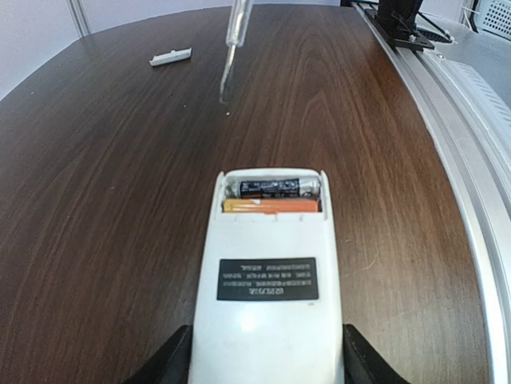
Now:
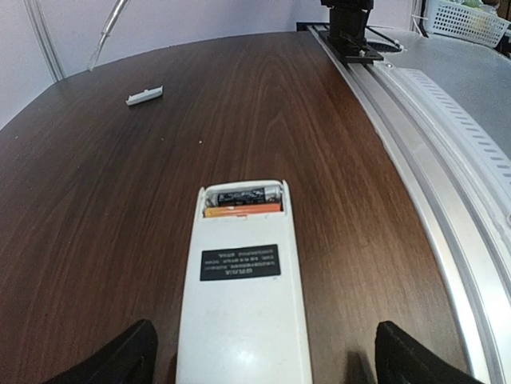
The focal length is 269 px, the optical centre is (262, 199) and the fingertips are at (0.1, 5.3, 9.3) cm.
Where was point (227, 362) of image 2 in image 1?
out of view
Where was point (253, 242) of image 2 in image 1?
[285, 251]
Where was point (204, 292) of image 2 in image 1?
[222, 315]
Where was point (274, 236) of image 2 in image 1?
[311, 246]
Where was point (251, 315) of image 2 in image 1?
[279, 350]
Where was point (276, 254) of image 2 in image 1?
[314, 271]
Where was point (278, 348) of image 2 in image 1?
out of view
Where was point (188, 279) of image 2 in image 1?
[202, 295]
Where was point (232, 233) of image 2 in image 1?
[259, 237]
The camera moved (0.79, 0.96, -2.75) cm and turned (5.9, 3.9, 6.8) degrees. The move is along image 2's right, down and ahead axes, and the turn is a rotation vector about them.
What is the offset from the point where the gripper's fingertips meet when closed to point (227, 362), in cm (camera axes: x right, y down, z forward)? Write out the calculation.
Same point in image 1: out of view, so can't triangulate
Estimated depth ≈ 8.9 cm
Right of the camera ≈ -1.4 cm
Down from the camera ≈ 6.2 cm
From the fingertips = (right, down, depth) - fingertips = (-1.4, 6.2, 8.9) - (0.1, 5.3, 9.3) = (-1.5, 0.9, -0.4) cm
Between the fingers? yes
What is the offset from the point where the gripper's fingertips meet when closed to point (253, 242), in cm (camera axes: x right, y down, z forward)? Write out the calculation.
Same point in image 1: (285, 251)
Lens distortion: small
Corrected for the turn = (285, 251) rotated by (-5.9, -3.9, -6.8) degrees = (275, 278)
Shift in y = 278 - 242 = 36 px
Pixels from centre = 278 - 199 = 79 px
Depth = (focal length · move down - pixels from centre · move ahead) / shift = (269 · 0.96 - 79 · (-2.75)) / 36 = (258.24 - (-217.25)) / 36 = 475.49 / 36 = 13.2 cm
Right of the camera = (x - centre x) · depth / focal length = (253 - 262) · 13.2 / 269 = -0.4 cm
Down from the camera = (y - centre y) · depth / focal length = (242 - 199) · 13.2 / 269 = 2.1 cm
From the fingertips = (right, down, depth) - fingertips = (-0.4, 2.1, 13.2) - (0.1, 5.3, 9.3) = (-0.5, -3.2, 3.9) cm
Between the fingers? no
